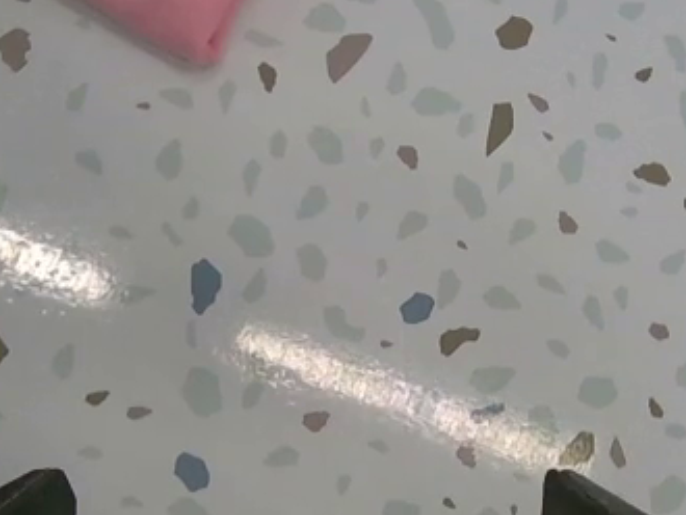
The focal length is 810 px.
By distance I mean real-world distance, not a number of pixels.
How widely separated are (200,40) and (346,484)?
0.598 feet

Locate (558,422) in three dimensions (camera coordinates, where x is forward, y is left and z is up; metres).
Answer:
(0.348, -0.094, -0.072)

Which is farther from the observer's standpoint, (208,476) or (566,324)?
(566,324)

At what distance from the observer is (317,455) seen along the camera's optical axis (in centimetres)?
32.1

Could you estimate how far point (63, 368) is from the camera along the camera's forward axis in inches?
11.99

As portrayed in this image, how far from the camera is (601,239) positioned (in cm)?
37.0

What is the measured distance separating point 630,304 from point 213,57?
0.21 metres

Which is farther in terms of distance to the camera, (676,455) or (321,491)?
(676,455)

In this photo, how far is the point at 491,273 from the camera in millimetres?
354

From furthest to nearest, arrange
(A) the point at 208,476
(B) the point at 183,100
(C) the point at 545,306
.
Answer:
(C) the point at 545,306, (B) the point at 183,100, (A) the point at 208,476

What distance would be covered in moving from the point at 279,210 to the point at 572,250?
13.3cm

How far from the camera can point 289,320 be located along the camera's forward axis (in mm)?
329

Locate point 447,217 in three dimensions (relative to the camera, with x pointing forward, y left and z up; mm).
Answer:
(354, -45, 17)

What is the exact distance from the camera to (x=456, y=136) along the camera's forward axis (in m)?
0.36

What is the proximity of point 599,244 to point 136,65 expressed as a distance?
0.21 m

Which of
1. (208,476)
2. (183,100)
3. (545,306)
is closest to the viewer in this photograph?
(208,476)

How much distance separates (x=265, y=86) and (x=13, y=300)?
0.13 meters

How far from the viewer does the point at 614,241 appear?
0.37 metres

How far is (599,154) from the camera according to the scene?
377mm

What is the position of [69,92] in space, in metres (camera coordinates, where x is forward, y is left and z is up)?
(0.325, 0.107, 0.064)

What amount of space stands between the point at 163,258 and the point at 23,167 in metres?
0.06

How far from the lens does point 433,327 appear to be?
343 mm

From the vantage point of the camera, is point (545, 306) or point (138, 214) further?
point (545, 306)
